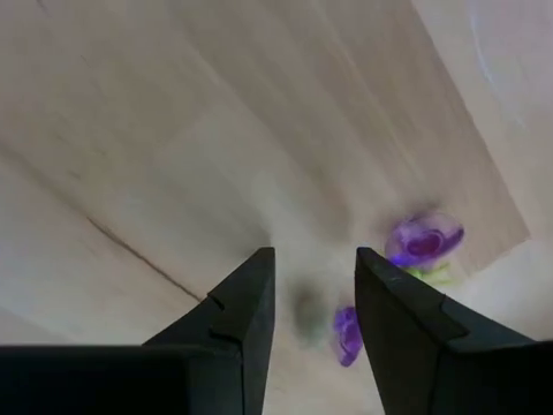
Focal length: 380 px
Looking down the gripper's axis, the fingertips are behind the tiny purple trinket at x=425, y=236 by 0.8 cm.
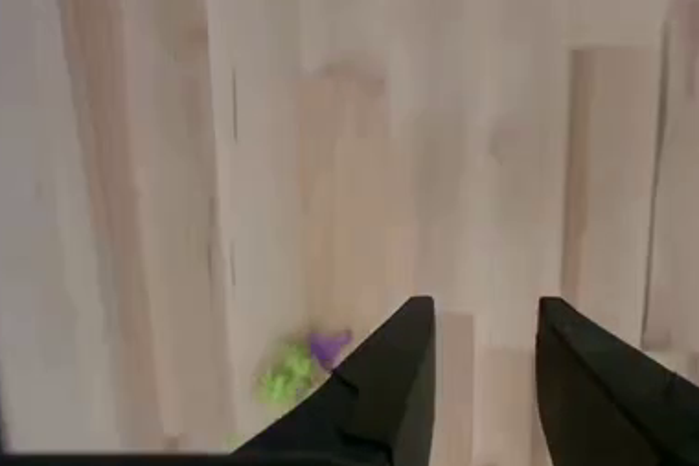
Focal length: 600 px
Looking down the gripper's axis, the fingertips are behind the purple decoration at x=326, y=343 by 18.6 cm.
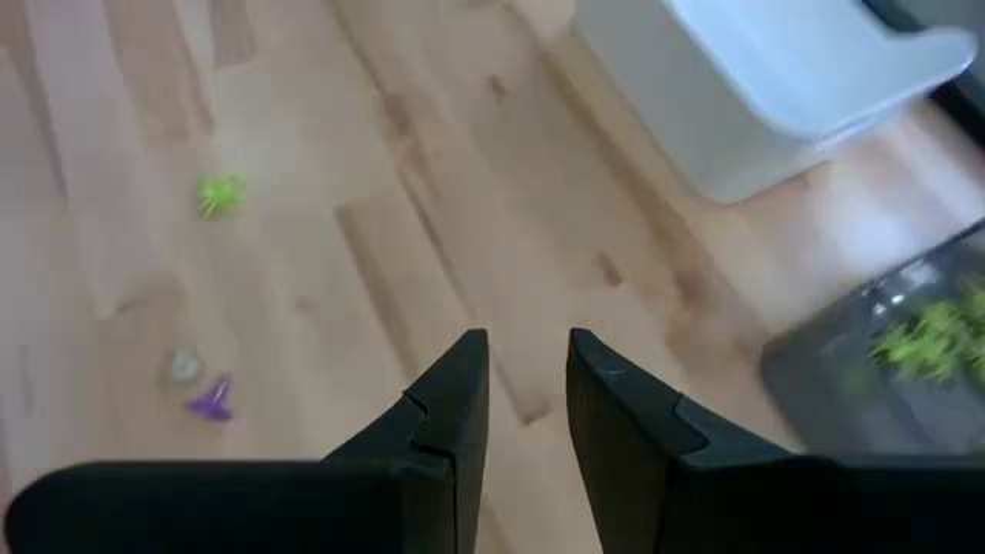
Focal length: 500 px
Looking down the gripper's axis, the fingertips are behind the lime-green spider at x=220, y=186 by 18.9 cm.
